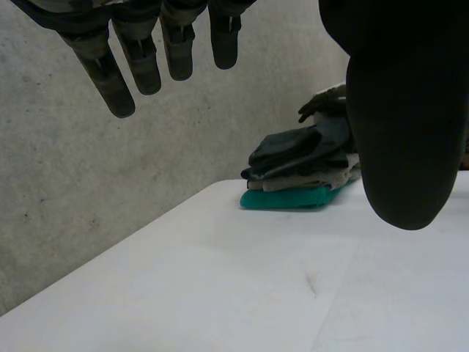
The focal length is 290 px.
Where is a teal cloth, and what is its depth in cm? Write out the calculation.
Location: (289, 198)
Edges: (240, 201), (335, 196)
Span in the image = sqrt((335 - 240)**2 + (201 - 196)**2) = 95 px
True span ~ 21.0 cm
Distance from the camera = focal length * true span / span in the image = 290 * 21.0 / 95 = 64.1 cm
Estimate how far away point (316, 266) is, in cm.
42.1
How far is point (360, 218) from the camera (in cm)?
51.6
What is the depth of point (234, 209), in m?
0.706
